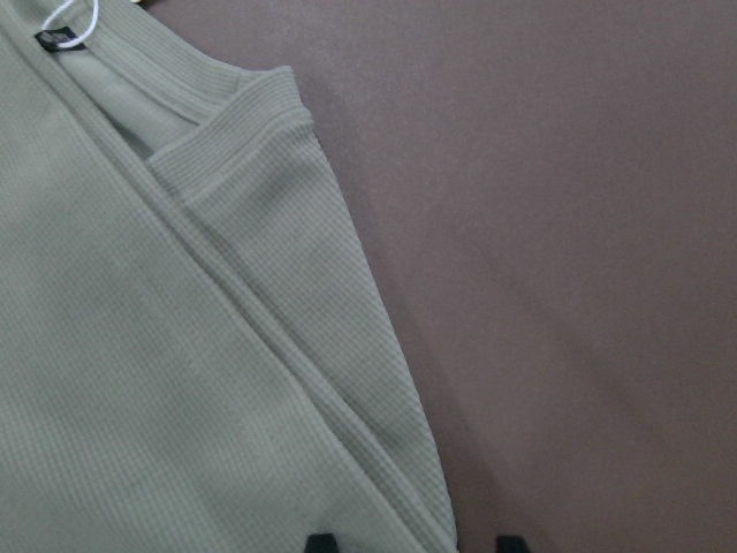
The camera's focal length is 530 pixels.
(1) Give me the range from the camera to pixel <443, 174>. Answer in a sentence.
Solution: The depth is 183 mm.
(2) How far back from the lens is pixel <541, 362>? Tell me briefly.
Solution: Approximately 167 mm.
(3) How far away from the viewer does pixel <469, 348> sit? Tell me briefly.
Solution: 170 mm, roughly.
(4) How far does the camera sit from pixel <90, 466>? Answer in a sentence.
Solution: It's roughly 169 mm from the lens.
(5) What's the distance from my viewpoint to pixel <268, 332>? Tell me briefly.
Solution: Estimated at 177 mm.
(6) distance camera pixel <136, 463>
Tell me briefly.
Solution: Maybe 169 mm.
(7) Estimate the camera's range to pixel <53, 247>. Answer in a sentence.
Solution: I'd say 191 mm.
